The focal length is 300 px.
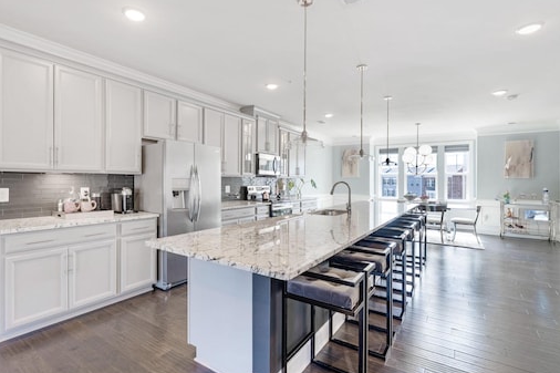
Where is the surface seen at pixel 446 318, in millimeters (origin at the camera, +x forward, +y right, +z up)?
(2934, 1561, -1241)

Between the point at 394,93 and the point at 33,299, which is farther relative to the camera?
the point at 394,93

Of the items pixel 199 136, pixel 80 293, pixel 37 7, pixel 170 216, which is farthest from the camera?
pixel 199 136

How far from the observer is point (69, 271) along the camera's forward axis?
2549 millimetres

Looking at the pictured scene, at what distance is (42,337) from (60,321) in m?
0.24

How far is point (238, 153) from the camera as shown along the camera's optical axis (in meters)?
4.96

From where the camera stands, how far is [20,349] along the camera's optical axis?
2.14 m

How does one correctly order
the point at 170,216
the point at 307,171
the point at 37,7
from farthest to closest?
the point at 307,171 → the point at 170,216 → the point at 37,7

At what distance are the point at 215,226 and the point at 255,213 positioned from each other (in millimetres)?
1029

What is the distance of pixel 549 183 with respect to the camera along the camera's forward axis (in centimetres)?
681

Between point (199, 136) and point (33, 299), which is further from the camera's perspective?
point (199, 136)

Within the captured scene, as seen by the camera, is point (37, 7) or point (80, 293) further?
point (80, 293)

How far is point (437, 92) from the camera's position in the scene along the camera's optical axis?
441 cm

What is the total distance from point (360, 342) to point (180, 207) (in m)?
2.52

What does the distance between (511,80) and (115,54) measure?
15.5ft

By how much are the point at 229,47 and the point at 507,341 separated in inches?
139

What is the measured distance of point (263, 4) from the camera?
215cm

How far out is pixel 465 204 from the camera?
7892mm

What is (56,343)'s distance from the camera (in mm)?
2242

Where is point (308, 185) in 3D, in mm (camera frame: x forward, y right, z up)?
(8005, 722, 42)

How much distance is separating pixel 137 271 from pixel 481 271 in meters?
4.59

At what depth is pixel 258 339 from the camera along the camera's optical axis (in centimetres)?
174

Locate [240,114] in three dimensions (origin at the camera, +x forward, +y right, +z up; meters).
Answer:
(4.98, -0.69, 1.23)
